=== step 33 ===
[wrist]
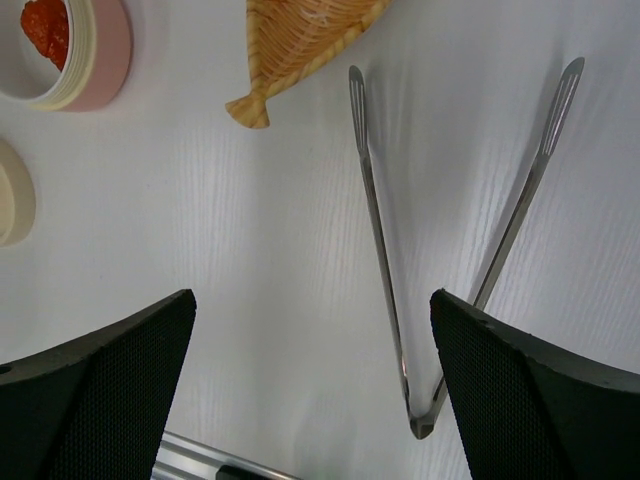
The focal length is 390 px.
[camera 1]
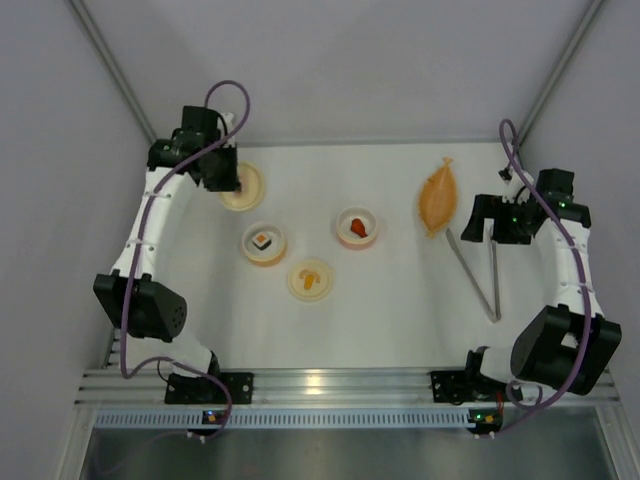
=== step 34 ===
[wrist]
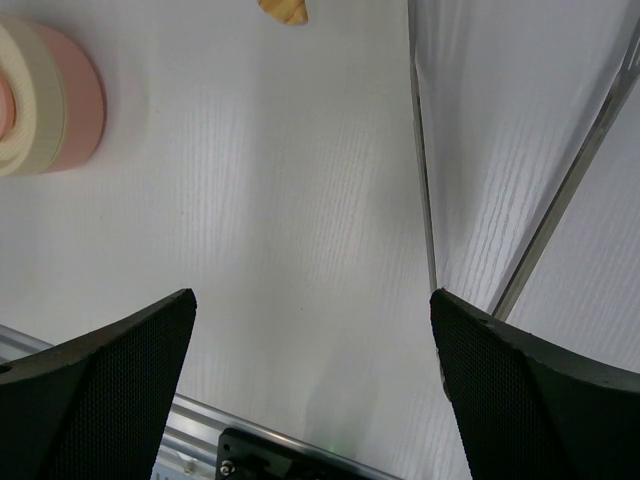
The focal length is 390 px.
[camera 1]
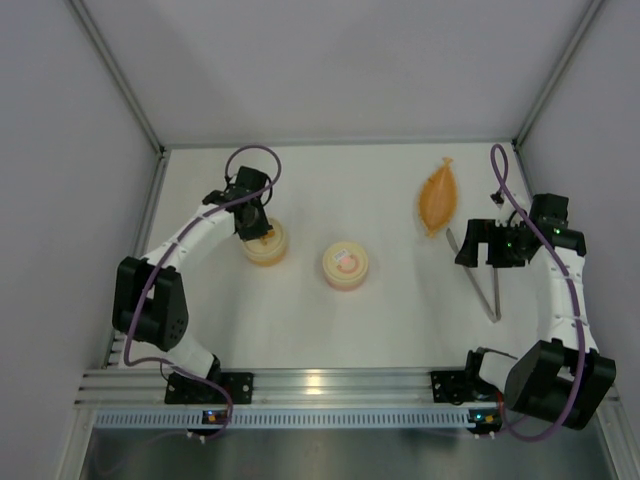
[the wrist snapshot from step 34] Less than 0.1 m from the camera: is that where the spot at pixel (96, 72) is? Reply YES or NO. NO
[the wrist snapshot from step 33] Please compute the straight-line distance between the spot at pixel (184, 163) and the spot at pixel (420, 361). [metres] approx 0.249 m
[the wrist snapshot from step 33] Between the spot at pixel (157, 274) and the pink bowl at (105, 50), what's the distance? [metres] Somewhere around 0.187 m.
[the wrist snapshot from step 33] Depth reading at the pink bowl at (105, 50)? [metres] Roughly 0.288 m from the viewpoint.
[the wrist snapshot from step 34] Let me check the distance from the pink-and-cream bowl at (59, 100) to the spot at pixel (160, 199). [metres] 0.097 m or so.
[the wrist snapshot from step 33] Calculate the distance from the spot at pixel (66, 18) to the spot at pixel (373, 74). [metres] My estimate is 0.236 m.
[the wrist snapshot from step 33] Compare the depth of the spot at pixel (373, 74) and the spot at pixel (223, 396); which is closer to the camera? That's the spot at pixel (373, 74).
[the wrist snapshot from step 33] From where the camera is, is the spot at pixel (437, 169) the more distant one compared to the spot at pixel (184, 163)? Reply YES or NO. NO
